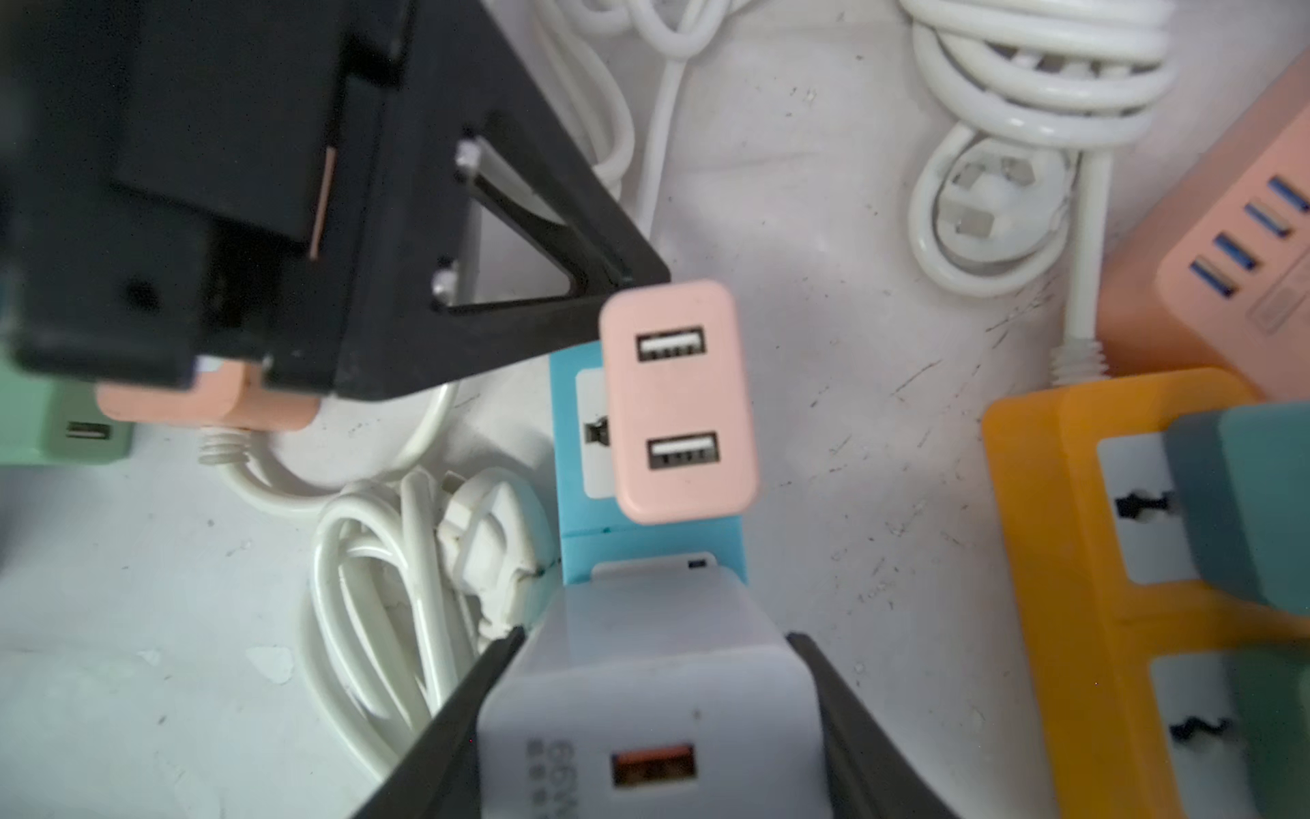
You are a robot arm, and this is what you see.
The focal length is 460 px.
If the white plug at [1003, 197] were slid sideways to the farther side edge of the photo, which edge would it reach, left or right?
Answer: Left.
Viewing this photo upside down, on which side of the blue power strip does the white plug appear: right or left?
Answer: Left.
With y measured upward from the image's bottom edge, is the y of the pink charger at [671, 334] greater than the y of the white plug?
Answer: No.
